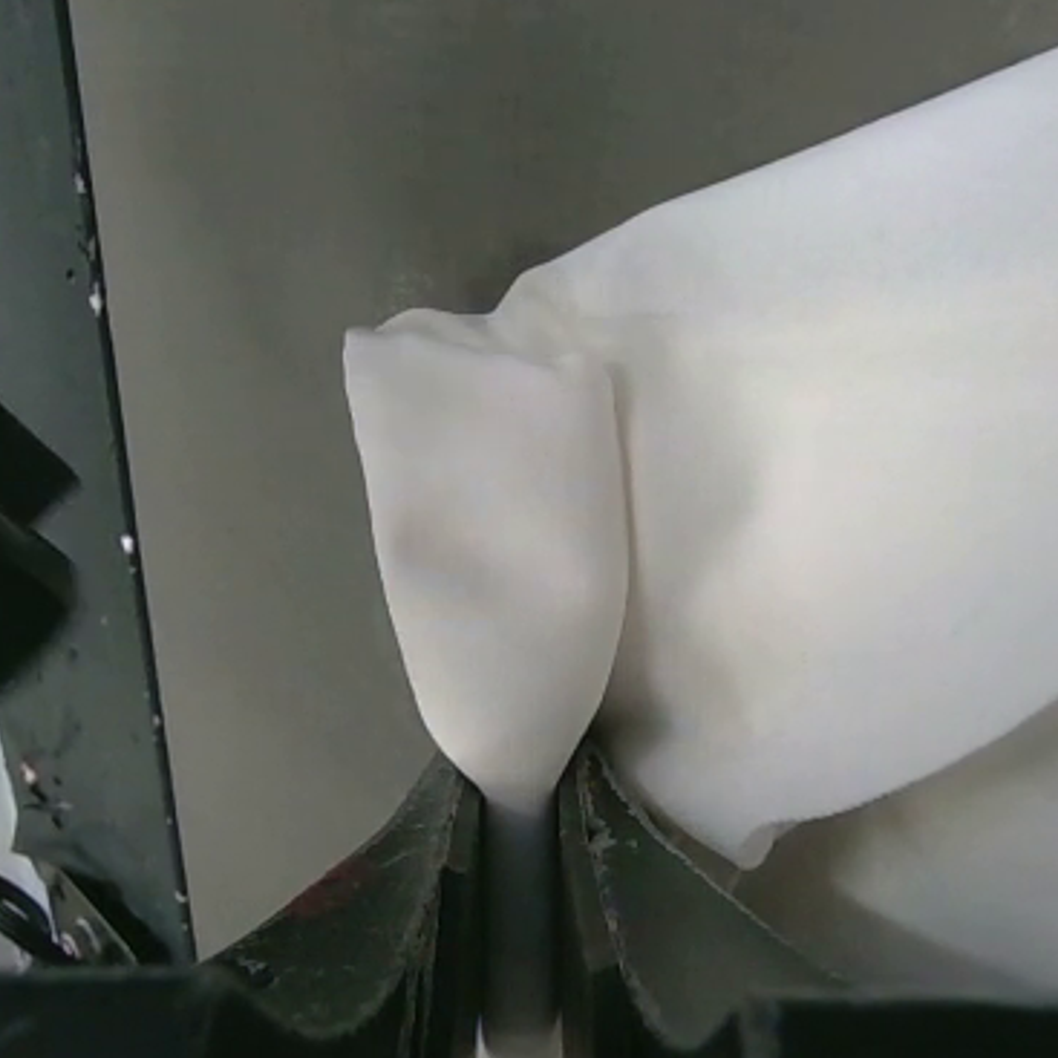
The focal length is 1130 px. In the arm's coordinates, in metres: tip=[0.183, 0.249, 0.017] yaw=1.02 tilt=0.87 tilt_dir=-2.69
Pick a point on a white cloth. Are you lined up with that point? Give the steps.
White cloth: pixel (808, 474)
Going straight down, the gripper lands at: (571, 736)
Error right in the image ≈ 0.034 m
Error up in the image ≈ 0.046 m
Image right, in the arm's axes = (cos(yaw), sin(yaw)) = (cos(1.02), sin(1.02)) = (0.523, 0.852)
Image up, in the arm's axes = (-sin(yaw), cos(yaw)) = (-0.852, 0.523)
Move = error right × image right + error up × image up = 0.034 × (0.523, 0.852) + 0.046 × (-0.852, 0.523) = (-0.021, 0.053) m
Target = tip + move = (0.183, 0.249) + (-0.021, 0.053) = (0.162, 0.302) m
Length of the move = √((-0.021)² + 0.053²) = 0.057 m
Lined up (within 0.02 m)? 0.057 ≥ 0.02, so no
